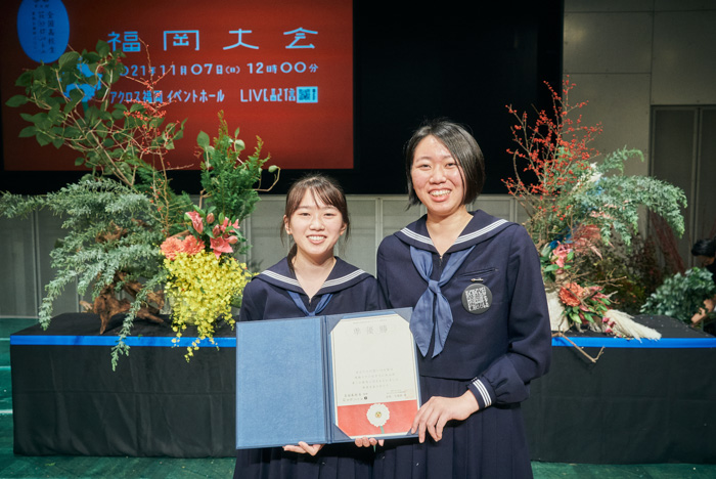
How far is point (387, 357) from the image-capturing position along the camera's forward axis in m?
1.58

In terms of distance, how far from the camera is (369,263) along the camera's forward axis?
5.96 meters

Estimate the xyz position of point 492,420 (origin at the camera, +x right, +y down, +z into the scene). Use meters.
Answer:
(0.37, 0.50, 1.59)

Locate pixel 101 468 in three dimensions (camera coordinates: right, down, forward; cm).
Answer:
(-134, 119, 301)

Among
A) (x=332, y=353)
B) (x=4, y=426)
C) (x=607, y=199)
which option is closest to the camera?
(x=332, y=353)

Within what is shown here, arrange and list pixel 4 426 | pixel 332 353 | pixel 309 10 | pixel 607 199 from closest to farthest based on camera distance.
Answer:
pixel 332 353 < pixel 607 199 < pixel 4 426 < pixel 309 10

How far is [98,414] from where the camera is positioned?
10.1ft

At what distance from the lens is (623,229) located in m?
2.79

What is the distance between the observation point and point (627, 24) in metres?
5.73

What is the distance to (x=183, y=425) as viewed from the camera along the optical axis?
3.07m

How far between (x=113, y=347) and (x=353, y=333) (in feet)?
6.32

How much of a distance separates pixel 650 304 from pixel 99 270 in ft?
12.9

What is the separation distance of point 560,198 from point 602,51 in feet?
11.7

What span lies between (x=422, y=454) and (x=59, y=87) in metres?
2.67

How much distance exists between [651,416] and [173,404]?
2.48 meters

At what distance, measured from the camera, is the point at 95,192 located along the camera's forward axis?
9.73ft

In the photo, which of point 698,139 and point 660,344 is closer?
point 660,344

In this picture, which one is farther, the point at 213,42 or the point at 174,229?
the point at 213,42

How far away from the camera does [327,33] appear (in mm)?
5379

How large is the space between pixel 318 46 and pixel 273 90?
23.1 inches

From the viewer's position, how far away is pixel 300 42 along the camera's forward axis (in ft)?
17.7

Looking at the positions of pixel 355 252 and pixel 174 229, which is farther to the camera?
pixel 355 252

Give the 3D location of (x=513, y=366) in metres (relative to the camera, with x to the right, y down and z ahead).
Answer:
(0.42, 0.34, 1.55)
